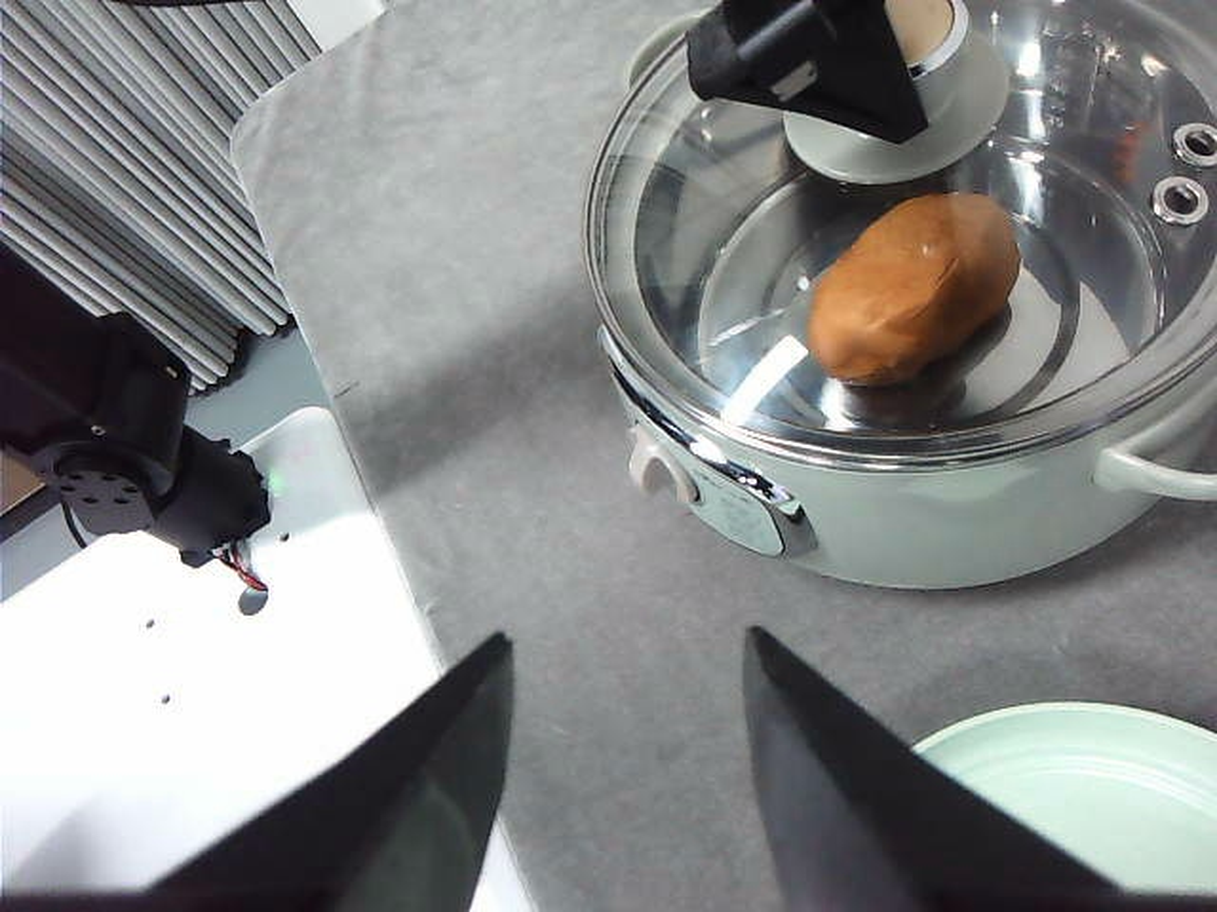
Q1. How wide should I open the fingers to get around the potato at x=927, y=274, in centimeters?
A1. approximately 6.1 centimeters

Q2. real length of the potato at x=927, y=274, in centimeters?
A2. approximately 9.1 centimeters

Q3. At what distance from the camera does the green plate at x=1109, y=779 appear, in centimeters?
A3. approximately 31.7 centimeters

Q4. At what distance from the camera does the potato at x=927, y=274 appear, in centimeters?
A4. approximately 32.6 centimeters

